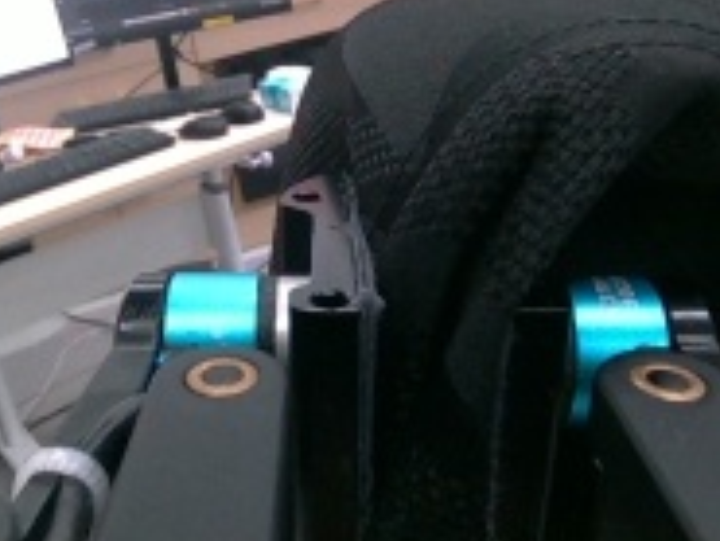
The distance from the camera to the spot at pixel (5,356) is 2.25 m.
Along the camera's viewing axis, the spot at pixel (107,165) is 1.39 m out.
Of the spot at pixel (95,352) and the spot at pixel (200,484), nearest the camera position is the spot at pixel (200,484).
The camera sees the spot at pixel (418,387) at a depth of 0.09 m.
The spot at pixel (258,169) appears at a camera distance of 2.60 m.
The 3D distance between the spot at pixel (5,356) and the spot at pixel (258,169) comes to 0.91 m.
